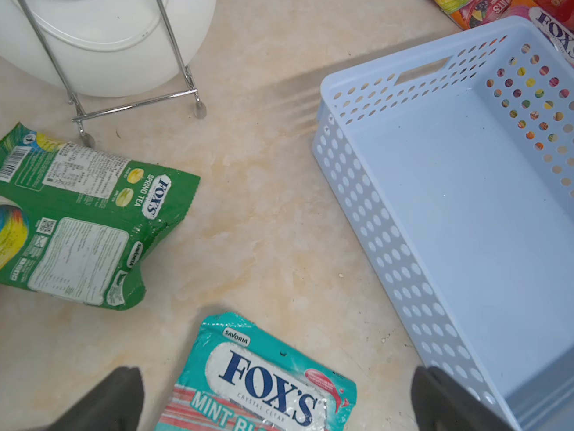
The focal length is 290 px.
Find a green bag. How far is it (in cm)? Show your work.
Position in the image: (63, 212)
Edge pixels: (37, 291), (80, 145)
Size in pixels = √((80 - 37)² + (291 - 145)²) = 152 px
Physical size ≈ 12.2 cm
Depth = focal length · physical size / size in pixels = 290 · 12.2 / 152 = 23.3 cm
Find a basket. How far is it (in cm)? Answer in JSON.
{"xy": [511, 207], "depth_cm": 31.4}
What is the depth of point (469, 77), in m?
0.342
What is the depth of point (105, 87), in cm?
25.8
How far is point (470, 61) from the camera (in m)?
0.316
